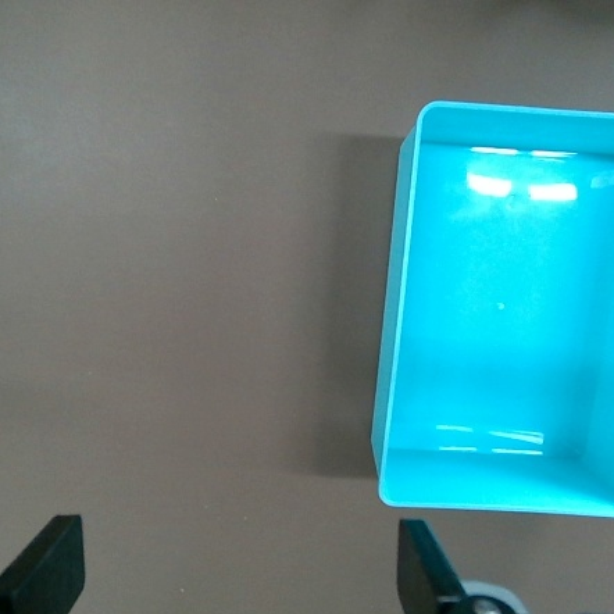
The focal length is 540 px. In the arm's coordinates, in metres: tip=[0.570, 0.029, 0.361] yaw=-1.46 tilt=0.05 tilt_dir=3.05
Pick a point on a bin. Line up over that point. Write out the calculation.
Bin: at (389, 346)
Going straight down, the gripper lands at: (270, 335)
Offset right in the image ≈ 0.102 m
Offset up in the image ≈ 0.001 m
Image right, in the arm's axes = (cos(yaw), sin(yaw)) = (cos(-1.46), sin(-1.46)) = (0.111, -0.994)
Image up, in the arm's axes = (-sin(yaw), cos(yaw)) = (0.994, 0.111)
Move = offset right × image right + offset up × image up = 0.102 × (0.111, -0.994) + 0.001 × (0.994, 0.111) = (0.012, -0.101) m
New position = tip + move = (0.570, 0.029) + (0.012, -0.101) = (0.582, -0.072) m
Distance to move = √(0.012² + (-0.101)²) = 0.102 m
Lined up before moving (within 0.02 m)? 0.102 ≥ 0.02, so no
